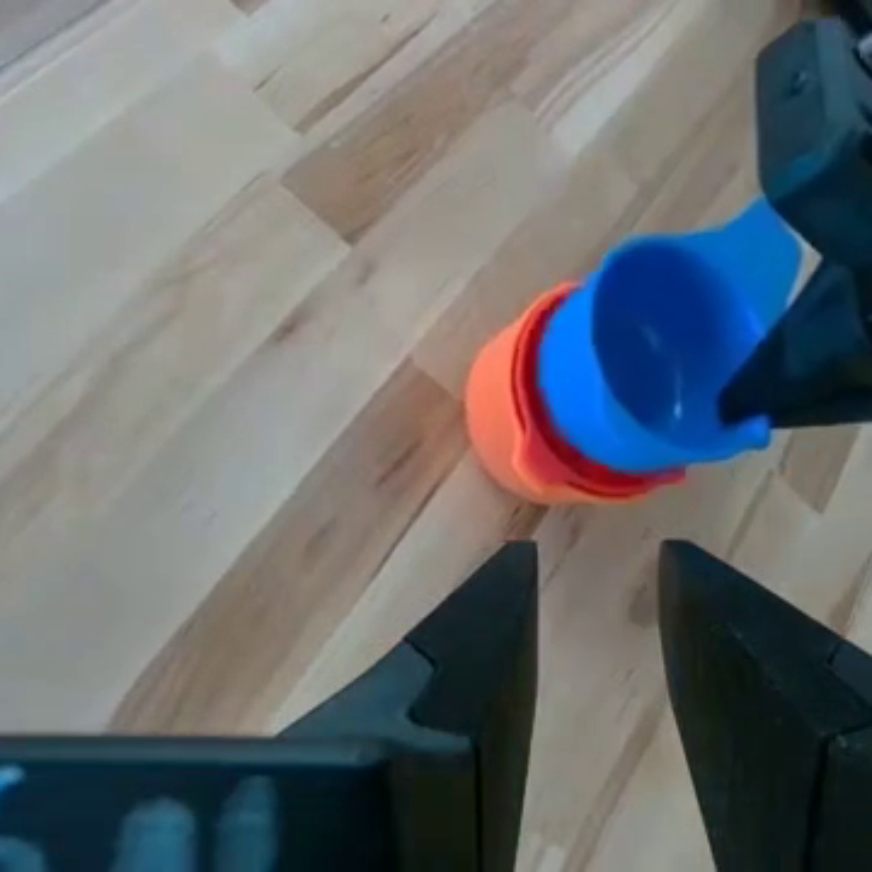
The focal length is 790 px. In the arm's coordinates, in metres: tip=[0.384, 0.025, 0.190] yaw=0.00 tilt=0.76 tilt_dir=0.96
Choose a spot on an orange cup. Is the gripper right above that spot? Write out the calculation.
Orange cup: at (534, 461)
Where the gripper would land: (297, 619)
Gap right in the picture ≈ 0.067 m
Gap up in the picture ≈ 0.054 m
Picture right, in the arm's axes = (cos(yaw), sin(yaw)) = (cos(0.00), sin(0.00)) = (1.000, 0.000)
Picture up, in the arm's axes = (-sin(yaw), cos(yaw)) = (0.000, 1.000)
Move = gap right × picture right + gap up × picture up = 0.067 × (1.000, 0.000) + 0.054 × (0.000, 1.000) = (0.067, 0.054) m
Goal = tip + move = (0.384, 0.025) + (0.067, 0.054) = (0.451, 0.079) m
Distance to move = √(0.067² + 0.054²) = 0.086 m
Lined up (within 0.02 m)? 0.086 ≥ 0.02, so no
